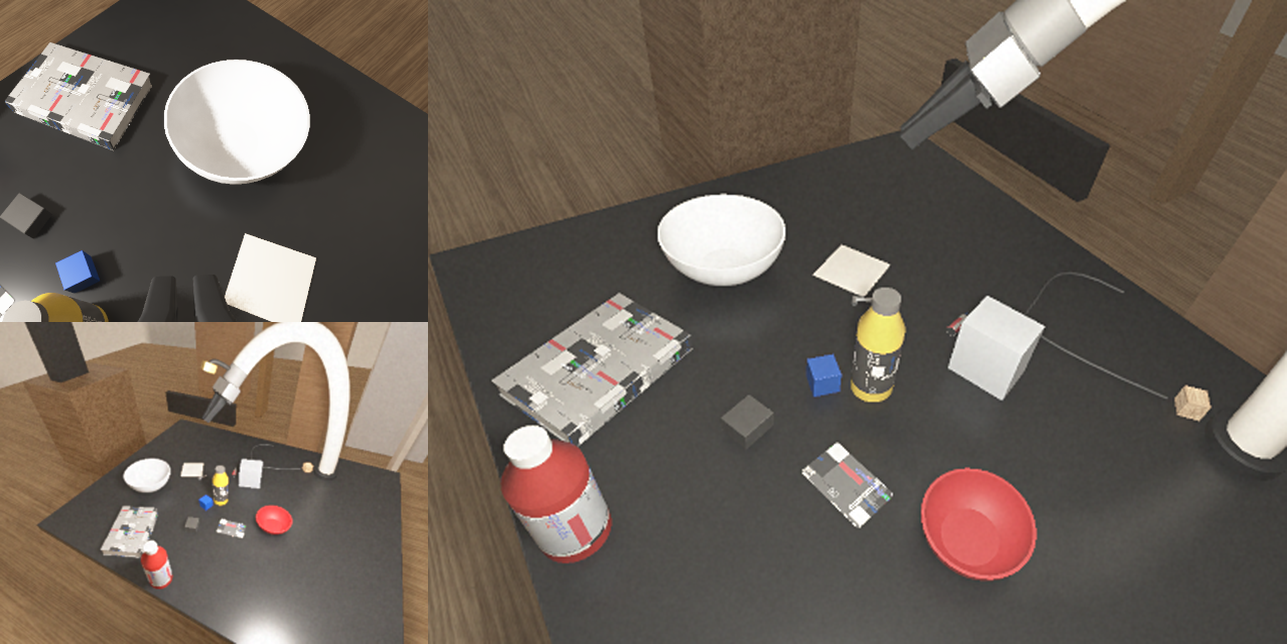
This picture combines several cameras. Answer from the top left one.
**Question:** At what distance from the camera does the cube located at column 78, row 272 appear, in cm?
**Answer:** about 35.7 cm

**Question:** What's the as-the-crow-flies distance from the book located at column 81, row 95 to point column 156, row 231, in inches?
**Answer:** about 8.8 in

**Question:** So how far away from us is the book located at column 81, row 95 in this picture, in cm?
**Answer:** about 47.8 cm

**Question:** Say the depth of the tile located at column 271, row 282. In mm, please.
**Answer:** about 387 mm

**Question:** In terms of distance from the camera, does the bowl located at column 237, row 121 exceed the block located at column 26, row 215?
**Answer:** yep

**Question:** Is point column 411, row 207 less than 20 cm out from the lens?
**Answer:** nope

